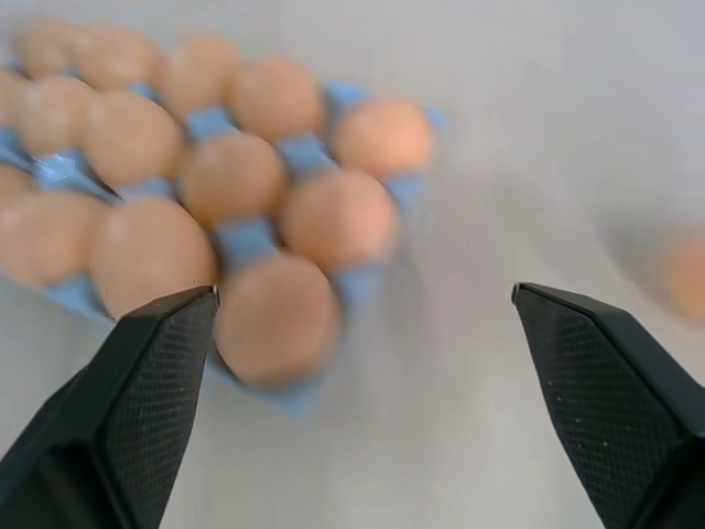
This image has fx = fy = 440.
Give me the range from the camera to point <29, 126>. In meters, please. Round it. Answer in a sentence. From the lens, point <29, 126> is about 0.19 m away.
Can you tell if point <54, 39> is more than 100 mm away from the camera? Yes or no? yes
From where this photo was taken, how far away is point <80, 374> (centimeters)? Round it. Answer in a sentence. The estimated depth of point <80, 374> from the camera is 6 cm.
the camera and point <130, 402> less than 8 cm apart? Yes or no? yes
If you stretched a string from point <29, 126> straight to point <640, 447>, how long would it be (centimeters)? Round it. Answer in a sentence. A string stretched from point <29, 126> to point <640, 447> would measure 24 cm.
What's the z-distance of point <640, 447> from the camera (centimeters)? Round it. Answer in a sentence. Along the camera's viewing axis, point <640, 447> is 6 cm out.
